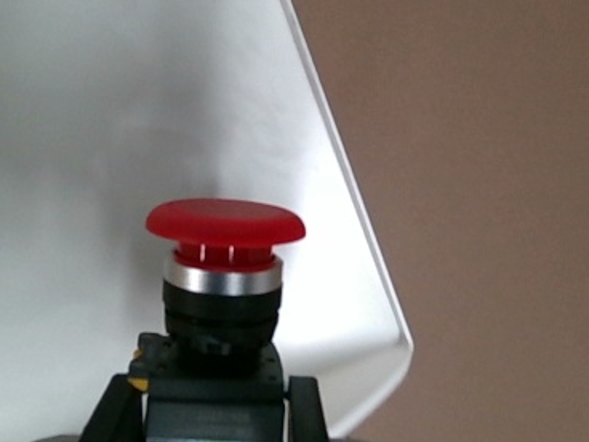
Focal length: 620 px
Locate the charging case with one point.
Charging case not visible.
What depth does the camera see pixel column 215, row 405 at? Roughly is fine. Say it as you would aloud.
Fourteen centimetres.
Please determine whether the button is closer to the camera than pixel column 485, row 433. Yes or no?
Yes.
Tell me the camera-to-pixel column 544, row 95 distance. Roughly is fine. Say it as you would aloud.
Thirty-nine centimetres.
